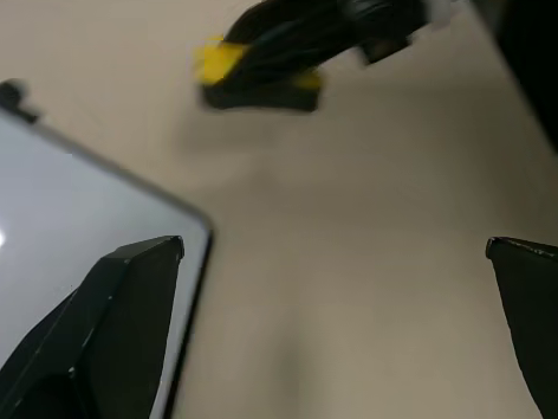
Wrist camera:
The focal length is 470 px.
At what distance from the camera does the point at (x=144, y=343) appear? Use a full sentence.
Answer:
The camera is separated from the point at (x=144, y=343) by 8.0 centimeters.
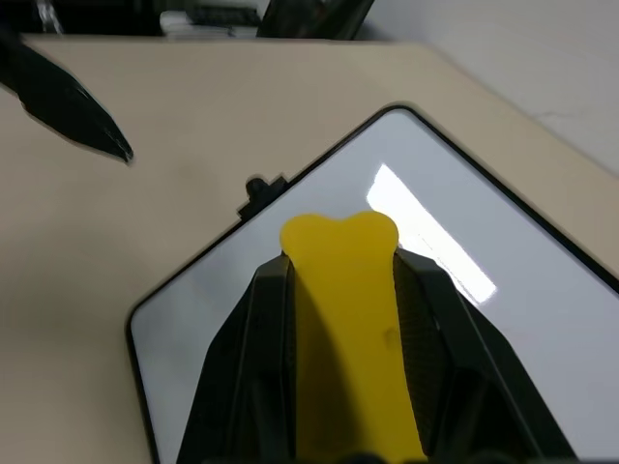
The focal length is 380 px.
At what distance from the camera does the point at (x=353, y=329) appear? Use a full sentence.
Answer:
The camera is separated from the point at (x=353, y=329) by 9.4 centimeters.
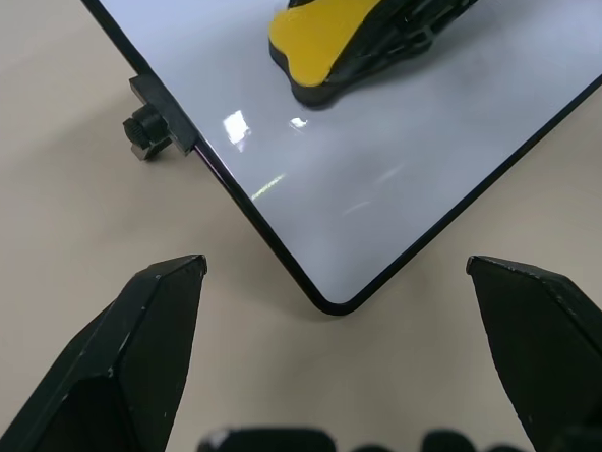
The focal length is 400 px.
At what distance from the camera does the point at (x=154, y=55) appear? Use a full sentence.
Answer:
The camera is separated from the point at (x=154, y=55) by 14.5 centimeters.
